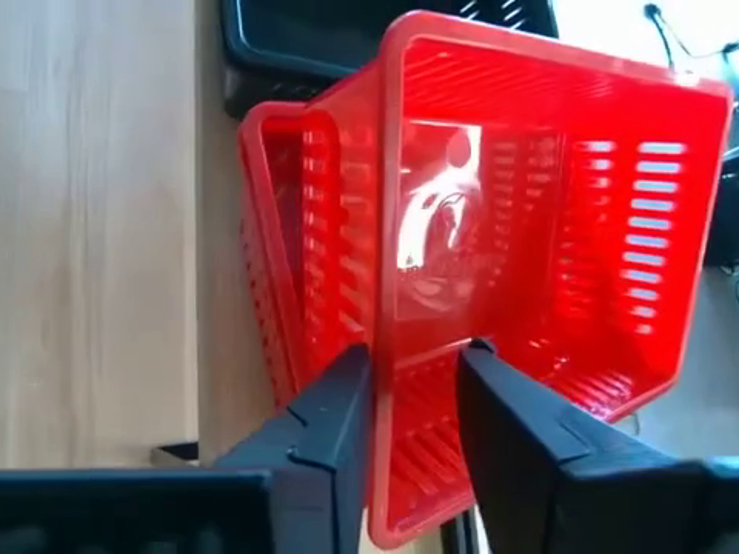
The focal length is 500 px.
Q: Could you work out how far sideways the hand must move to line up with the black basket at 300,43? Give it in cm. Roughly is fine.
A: left: 4
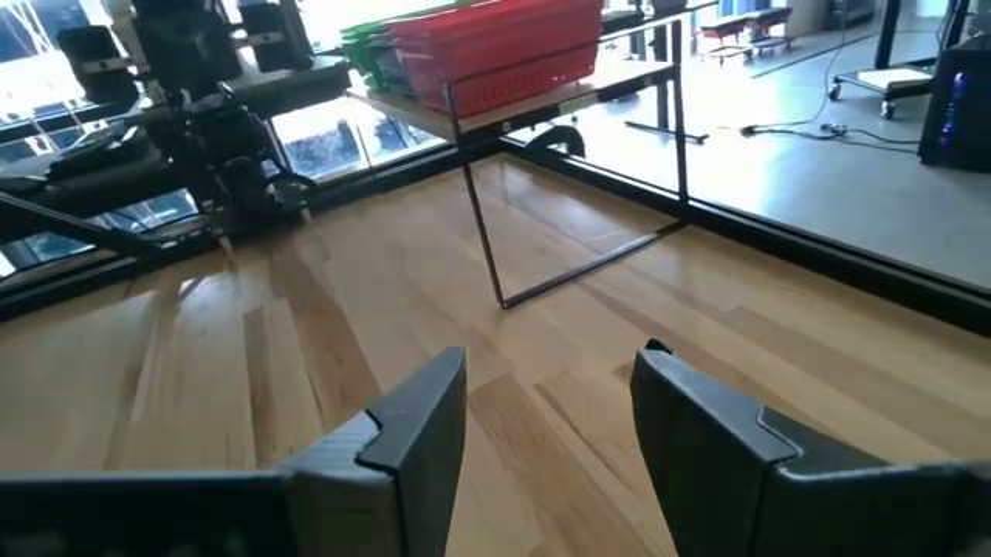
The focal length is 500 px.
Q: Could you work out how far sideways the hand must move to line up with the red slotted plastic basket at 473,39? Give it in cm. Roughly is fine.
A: left: 3
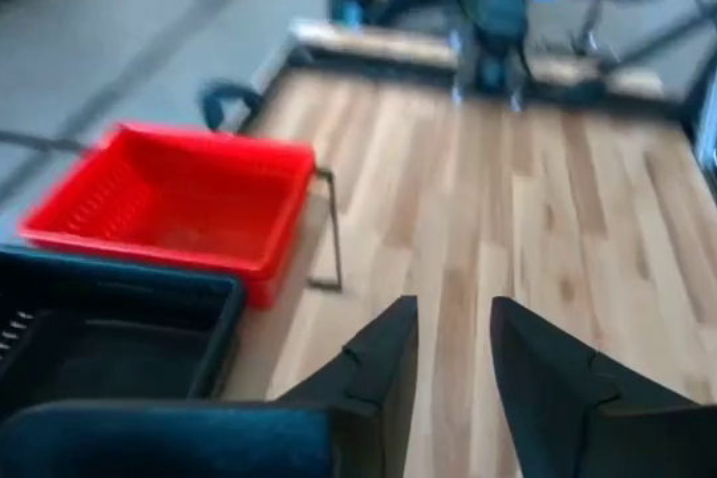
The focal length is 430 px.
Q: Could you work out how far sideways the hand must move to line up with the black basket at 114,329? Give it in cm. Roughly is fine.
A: left: 22
